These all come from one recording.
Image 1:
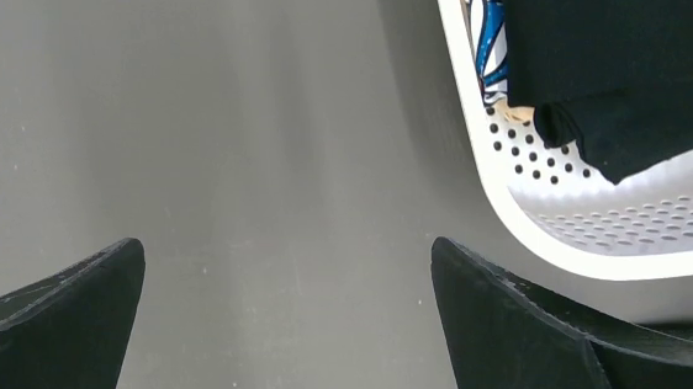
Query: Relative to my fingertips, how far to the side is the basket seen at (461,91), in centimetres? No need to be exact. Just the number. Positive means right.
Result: 8
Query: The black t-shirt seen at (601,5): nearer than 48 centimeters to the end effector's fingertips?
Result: Yes.
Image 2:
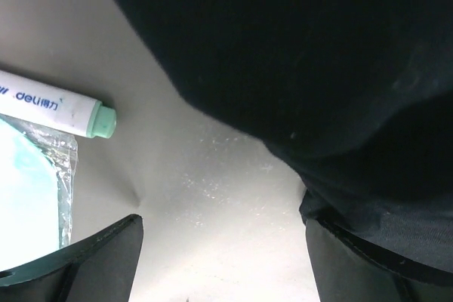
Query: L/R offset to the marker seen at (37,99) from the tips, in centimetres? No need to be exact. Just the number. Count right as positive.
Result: -6
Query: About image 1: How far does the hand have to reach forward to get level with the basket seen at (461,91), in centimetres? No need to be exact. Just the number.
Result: 10
